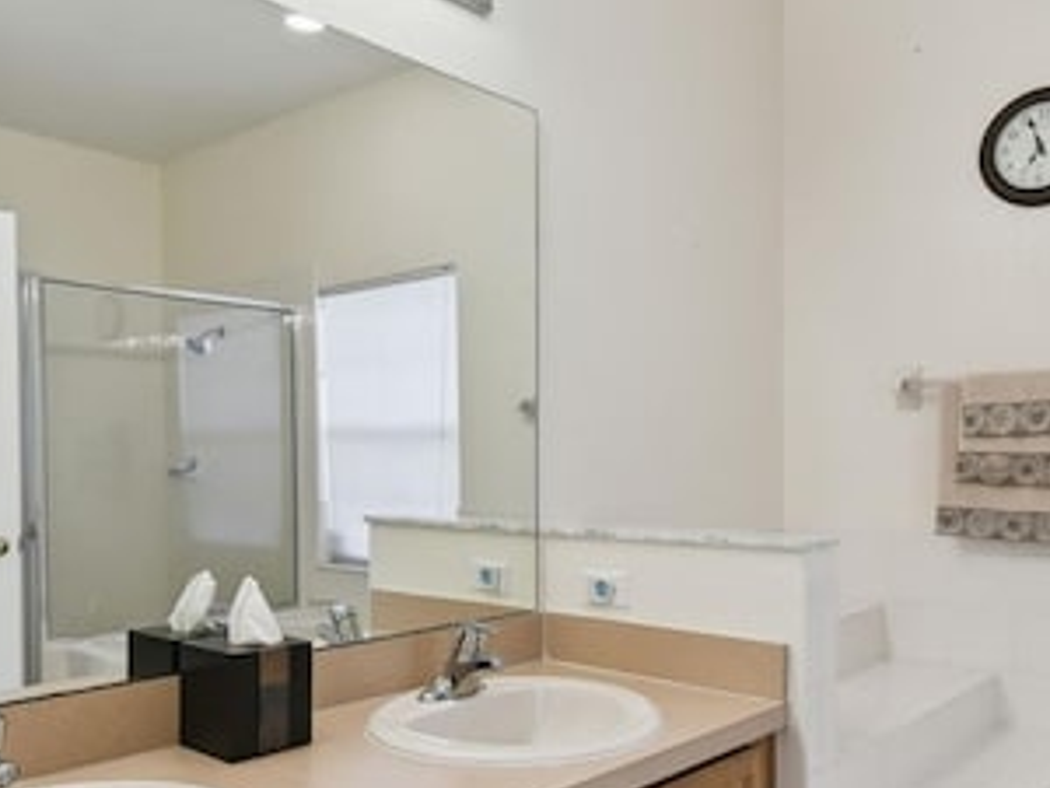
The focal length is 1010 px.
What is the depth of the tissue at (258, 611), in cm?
150.7
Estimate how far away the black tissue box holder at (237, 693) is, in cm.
144.8
